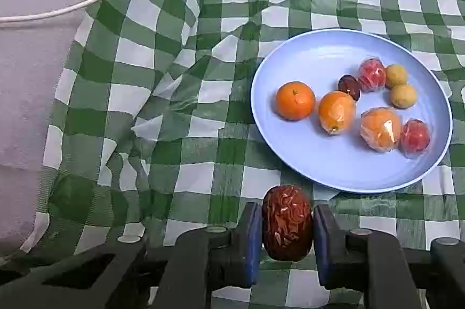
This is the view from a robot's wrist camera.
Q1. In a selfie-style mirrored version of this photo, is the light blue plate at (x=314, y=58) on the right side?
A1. no

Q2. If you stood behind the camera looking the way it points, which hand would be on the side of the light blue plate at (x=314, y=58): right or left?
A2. right

